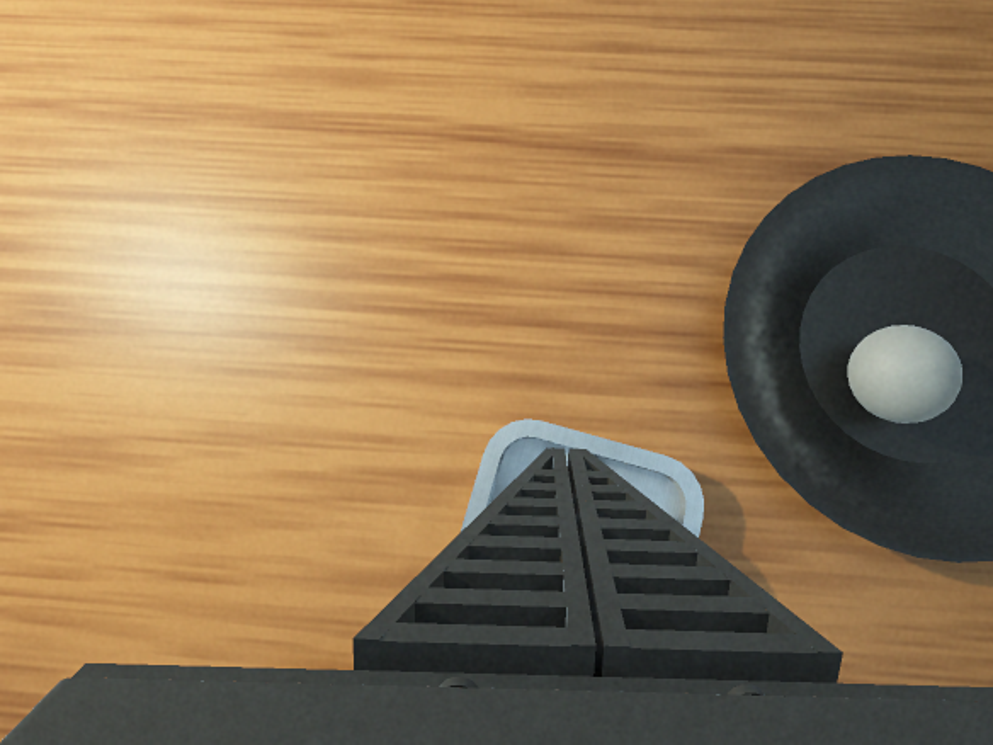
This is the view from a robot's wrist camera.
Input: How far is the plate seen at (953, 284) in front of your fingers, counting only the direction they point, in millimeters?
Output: 123 millimeters
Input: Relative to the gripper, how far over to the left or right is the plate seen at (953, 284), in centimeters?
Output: 18.2 centimeters to the right
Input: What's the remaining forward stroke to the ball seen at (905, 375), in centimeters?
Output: 7.0 centimeters
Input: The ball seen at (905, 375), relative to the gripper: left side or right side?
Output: right
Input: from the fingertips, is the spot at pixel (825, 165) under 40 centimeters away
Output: yes
